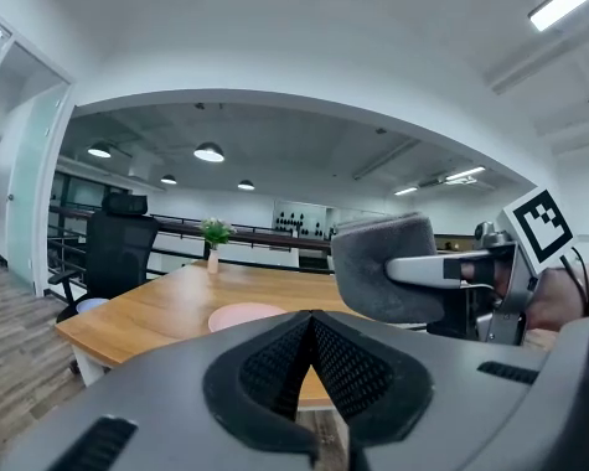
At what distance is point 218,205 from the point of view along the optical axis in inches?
228.14

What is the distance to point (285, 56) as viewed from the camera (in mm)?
1338

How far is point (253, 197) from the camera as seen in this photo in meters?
5.883

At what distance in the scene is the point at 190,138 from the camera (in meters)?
4.047

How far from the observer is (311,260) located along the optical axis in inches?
247.75

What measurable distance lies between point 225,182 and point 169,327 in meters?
5.791

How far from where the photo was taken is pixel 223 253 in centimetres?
593.9

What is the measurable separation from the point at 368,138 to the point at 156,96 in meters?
3.853

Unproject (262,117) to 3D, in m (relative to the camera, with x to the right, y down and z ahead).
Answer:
(-0.675, -2.355, 3.285)

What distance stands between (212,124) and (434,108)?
4124 millimetres

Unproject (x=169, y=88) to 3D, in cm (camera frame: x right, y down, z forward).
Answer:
(-122.7, -136.4, 128.8)

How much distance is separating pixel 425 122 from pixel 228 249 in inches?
235.08

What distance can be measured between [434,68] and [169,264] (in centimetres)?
612.9

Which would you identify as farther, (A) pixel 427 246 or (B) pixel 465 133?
(B) pixel 465 133

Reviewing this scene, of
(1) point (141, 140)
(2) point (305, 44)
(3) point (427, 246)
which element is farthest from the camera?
(1) point (141, 140)

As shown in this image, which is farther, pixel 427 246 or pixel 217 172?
pixel 217 172

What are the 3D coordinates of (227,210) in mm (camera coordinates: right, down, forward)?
(-2174, -800, 5852)

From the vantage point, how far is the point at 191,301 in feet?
2.073

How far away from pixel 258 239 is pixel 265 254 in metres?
4.718

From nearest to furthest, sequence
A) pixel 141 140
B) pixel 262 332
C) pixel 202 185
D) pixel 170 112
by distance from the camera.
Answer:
pixel 262 332 → pixel 170 112 → pixel 141 140 → pixel 202 185

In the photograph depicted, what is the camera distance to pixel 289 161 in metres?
5.045

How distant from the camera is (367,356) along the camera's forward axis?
63 mm

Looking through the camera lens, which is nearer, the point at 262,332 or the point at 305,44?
the point at 262,332
